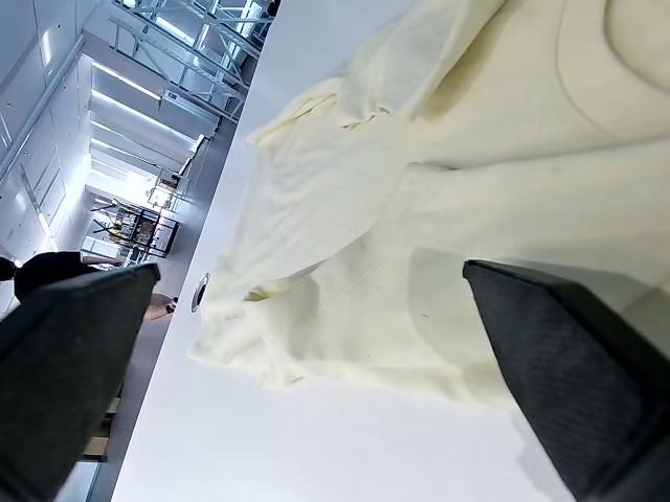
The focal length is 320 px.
camera to the point located at (x=439, y=187) distance pls
In centimeters, please.
14.6 centimetres
Which one is more in the foreground, the spot at pixel (x=420, y=173) or the spot at pixel (x=587, y=159)?
the spot at pixel (x=587, y=159)
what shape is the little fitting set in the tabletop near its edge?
Round, ring-like
If I'm looking through this camera, how far away is the spot at pixel (x=280, y=224)? In centimeters, please.
32.6 centimetres
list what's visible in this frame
A cream garment on a white table, two dark gripper fingers, part of a person, and metal framing with ceiling lights in the background.
How far into the scene is the spot at pixel (x=365, y=269), counting from the camera? In centimeters, please.
16.9 centimetres
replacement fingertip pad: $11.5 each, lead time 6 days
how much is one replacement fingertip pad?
One replacement fingertip pad costs $11.5.
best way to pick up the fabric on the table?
Pinch a raised fold and lift slowly
